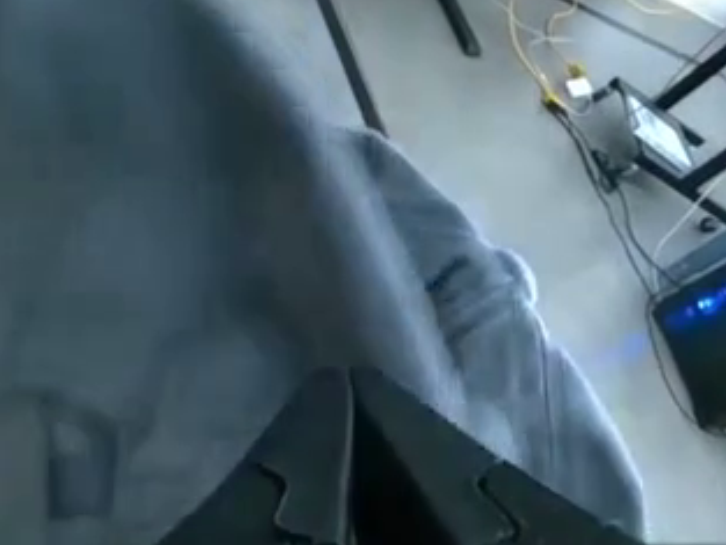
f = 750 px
Question: Camera distance of the spot at (339, 77)?
A) 420 cm
B) 237 cm
Answer: B) 237 cm

Question: Find out if the spot at (680, 191) is farther than 100 cm from the camera
A) No
B) Yes
Answer: B) Yes

Question: Estimate the camera's range to the spot at (720, 121).
A) 214 cm
B) 375 cm
Answer: B) 375 cm

Question: Which is the more faraway one, the spot at (606, 8) or the spot at (409, 73)?
A) the spot at (606, 8)
B) the spot at (409, 73)
Answer: A) the spot at (606, 8)

Question: Find the depth of the spot at (432, 170).
A) 239 cm
B) 120 cm
C) 944 cm
D) 475 cm
Answer: A) 239 cm

